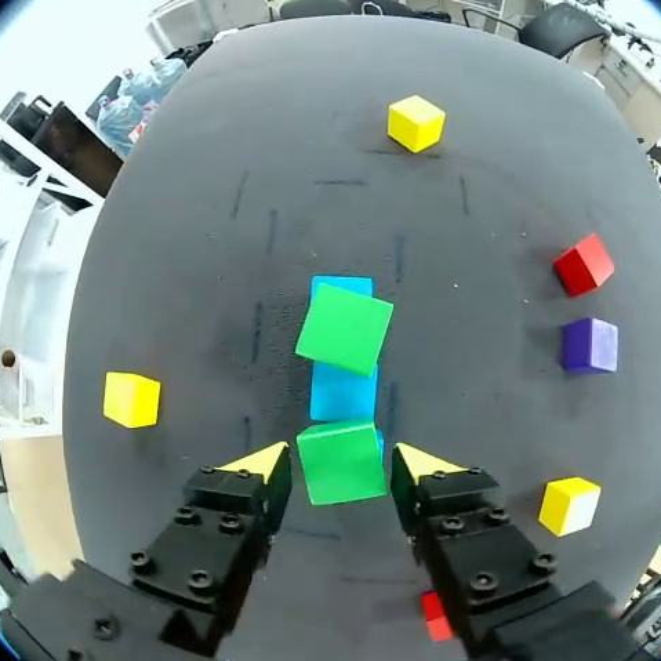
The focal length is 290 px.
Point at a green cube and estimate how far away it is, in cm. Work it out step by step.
Position in the image: (347, 323)
Edge pixels: (306, 317), (383, 341)
Apparent span = sqrt((383 - 306)**2 + (341 - 317)**2) = 81 px
True span ~ 3.0 cm
Distance = focal length * true span / apparent span = 290 * 3.0 / 81 = 10.7 cm
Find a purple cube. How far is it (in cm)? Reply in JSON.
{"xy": [589, 337], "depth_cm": 12.6}
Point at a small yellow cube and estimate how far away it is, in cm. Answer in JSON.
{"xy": [129, 393], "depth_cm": 14.4}
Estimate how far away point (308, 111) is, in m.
0.198
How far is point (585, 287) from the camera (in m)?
0.140
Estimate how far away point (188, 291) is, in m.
0.181
